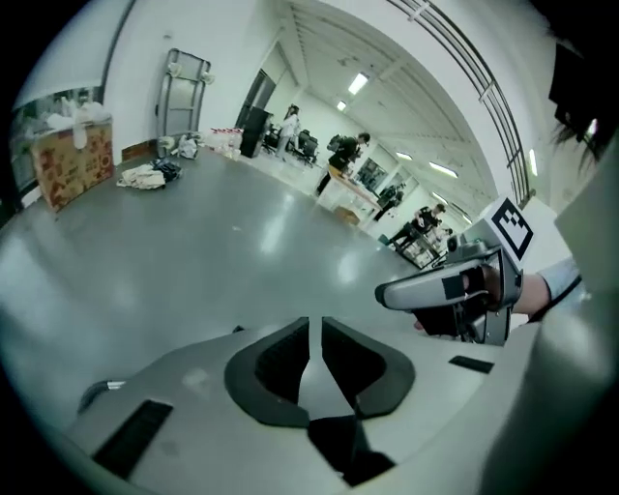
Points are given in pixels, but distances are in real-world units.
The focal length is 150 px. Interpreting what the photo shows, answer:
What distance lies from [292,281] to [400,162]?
7.781 metres

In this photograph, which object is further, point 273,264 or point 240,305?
point 273,264

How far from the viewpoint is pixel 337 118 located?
15.081ft

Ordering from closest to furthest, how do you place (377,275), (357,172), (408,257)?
1. (377,275)
2. (408,257)
3. (357,172)

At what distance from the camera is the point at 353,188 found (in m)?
2.055

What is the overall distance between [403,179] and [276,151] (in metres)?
6.049

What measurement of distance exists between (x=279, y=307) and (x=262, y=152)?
431.7 cm

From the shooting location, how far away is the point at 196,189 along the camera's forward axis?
0.979 meters

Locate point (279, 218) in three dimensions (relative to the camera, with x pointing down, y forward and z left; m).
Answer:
(-0.262, 1.309, 0.325)

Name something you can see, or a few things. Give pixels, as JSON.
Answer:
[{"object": "cardboard box", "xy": [71, 160]}, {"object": "metal trolley", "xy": [182, 92]}]

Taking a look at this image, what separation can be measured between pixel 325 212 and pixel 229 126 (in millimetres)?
2396

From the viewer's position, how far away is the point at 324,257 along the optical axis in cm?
126.4

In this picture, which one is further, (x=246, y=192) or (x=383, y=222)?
(x=383, y=222)

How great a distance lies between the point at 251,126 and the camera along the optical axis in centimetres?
233.2

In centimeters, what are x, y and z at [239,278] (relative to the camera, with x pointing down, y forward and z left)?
(16.8, 72.9, 40.2)

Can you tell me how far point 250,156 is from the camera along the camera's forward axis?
8.877 feet

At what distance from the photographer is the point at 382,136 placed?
4881 millimetres

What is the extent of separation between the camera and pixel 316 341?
0.707 metres
